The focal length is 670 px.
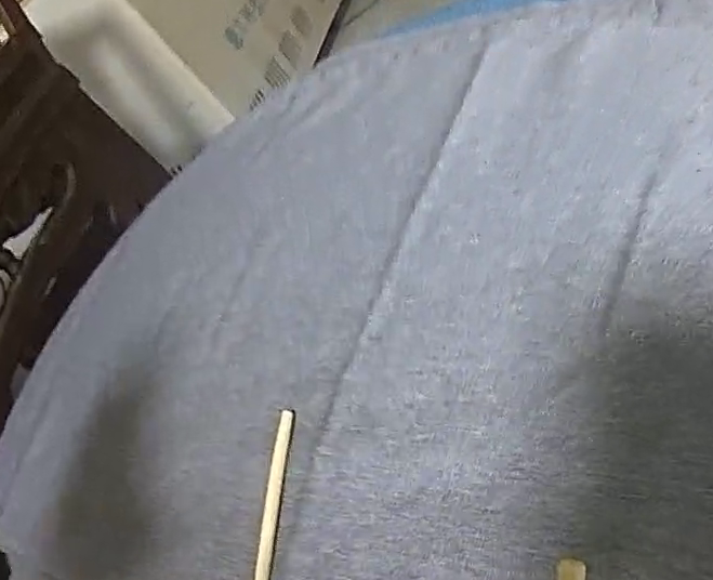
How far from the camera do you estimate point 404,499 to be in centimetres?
23.8

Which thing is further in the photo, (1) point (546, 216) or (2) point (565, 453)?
(1) point (546, 216)

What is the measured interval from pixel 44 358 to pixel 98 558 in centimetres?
25.5

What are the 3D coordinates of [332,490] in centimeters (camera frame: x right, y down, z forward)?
(-1.1, 7.9, 26.1)

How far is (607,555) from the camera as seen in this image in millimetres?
180

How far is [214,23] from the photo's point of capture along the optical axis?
168.6cm

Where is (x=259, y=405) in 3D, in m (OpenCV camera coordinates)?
(-0.048, 0.053, 0.319)

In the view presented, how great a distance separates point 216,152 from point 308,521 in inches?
14.36

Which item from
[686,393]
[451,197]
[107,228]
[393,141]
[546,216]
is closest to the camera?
[686,393]

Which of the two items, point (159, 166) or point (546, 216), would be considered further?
point (159, 166)

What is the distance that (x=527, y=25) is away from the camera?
1.296ft

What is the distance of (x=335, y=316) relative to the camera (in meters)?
0.322

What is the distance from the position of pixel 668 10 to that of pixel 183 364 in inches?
13.40

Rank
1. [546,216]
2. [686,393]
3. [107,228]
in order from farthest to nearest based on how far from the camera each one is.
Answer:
[107,228]
[546,216]
[686,393]

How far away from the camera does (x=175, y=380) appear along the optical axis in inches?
14.94

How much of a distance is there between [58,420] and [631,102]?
42.6 centimetres

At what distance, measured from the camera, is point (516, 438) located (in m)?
0.225

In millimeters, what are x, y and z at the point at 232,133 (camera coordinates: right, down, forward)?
(-109, -133, 546)

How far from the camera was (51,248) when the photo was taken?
68.8cm

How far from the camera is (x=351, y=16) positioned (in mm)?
2370

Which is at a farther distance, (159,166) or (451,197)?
(159,166)

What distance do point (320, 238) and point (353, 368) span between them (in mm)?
101

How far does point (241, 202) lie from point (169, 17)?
130.0cm
